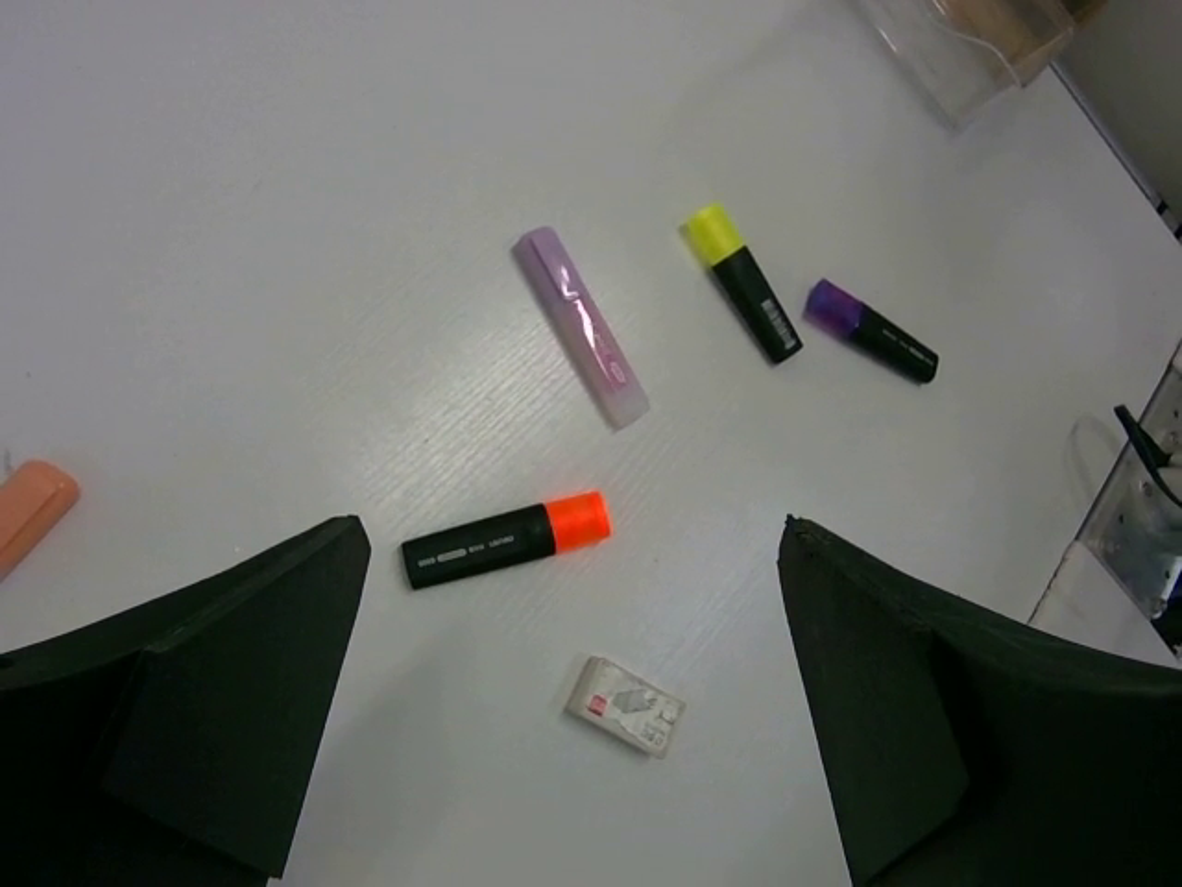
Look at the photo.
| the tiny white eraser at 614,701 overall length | 57 millimeters. |
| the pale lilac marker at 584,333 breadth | 26 millimeters. |
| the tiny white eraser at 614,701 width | 31 millimeters. |
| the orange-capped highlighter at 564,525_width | 25 millimeters. |
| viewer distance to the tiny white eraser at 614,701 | 365 millimeters. |
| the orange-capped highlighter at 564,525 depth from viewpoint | 368 millimeters. |
